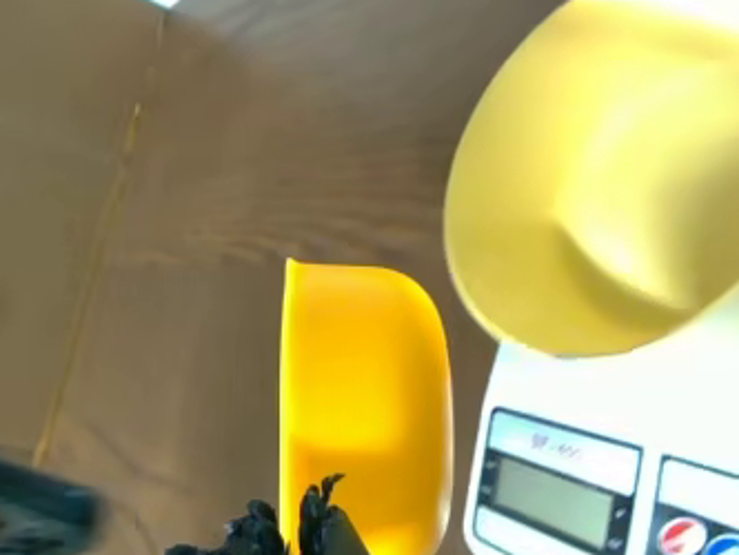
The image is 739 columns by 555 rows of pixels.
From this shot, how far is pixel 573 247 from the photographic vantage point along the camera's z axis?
0.873 feet

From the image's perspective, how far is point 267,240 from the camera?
544 mm

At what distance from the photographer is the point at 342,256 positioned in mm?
456

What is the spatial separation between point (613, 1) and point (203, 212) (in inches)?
19.13

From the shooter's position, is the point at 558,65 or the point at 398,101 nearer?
the point at 558,65

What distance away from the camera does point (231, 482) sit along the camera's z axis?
0.485 metres

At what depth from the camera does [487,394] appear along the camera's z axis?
1.002 ft

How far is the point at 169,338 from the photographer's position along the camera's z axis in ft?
2.095

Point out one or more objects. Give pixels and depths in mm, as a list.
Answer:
- pale-yellow bowl [651,136]: 257 mm
- bright yellow scoop [360,434]: 113 mm
- white scale [722,529]: 225 mm

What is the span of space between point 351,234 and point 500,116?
0.204m

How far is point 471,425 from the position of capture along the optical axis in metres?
0.336

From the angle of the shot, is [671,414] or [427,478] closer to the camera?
[427,478]

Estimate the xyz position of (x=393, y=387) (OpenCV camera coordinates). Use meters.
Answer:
(0.004, 0.018, 0.117)

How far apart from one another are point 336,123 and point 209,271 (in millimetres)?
183

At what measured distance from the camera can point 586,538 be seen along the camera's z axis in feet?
0.848

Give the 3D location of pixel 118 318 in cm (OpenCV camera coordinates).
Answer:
(-27.9, 4.5, 76.9)

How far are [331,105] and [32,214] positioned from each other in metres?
0.514

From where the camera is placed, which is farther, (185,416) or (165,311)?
(165,311)
